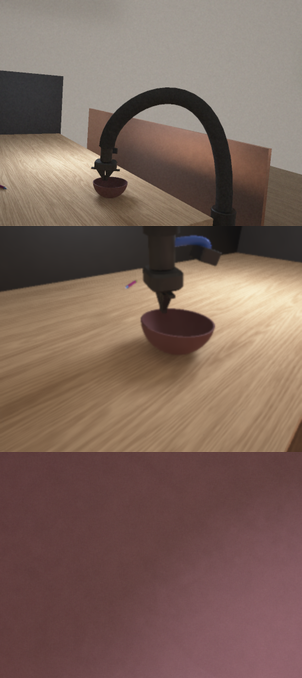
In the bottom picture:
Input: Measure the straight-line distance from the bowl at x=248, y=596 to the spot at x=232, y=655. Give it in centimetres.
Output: 1.6 centimetres
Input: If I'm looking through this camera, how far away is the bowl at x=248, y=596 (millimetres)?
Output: 158 millimetres
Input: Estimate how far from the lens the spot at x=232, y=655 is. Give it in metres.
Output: 0.162 metres
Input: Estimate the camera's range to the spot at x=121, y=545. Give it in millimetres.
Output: 158 millimetres
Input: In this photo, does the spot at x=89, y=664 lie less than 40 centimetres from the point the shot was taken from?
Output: Yes
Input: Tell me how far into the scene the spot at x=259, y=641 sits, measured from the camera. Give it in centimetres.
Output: 16.0 centimetres
